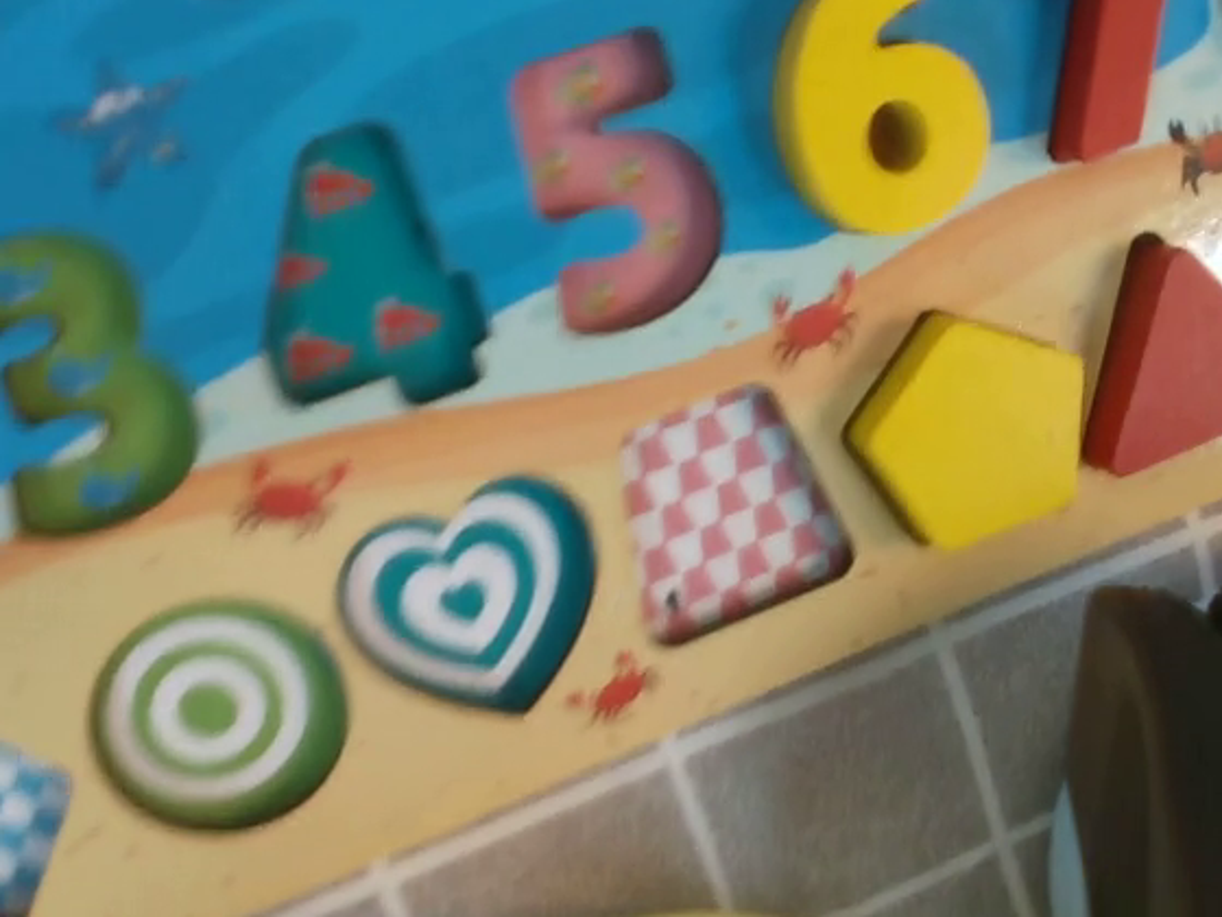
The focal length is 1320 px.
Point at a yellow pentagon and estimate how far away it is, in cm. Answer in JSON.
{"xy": [967, 431], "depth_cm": 19.8}
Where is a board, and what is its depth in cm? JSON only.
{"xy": [483, 234], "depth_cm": 18.6}
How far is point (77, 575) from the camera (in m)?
0.186
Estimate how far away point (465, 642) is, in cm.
19.7
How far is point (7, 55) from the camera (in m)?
0.171
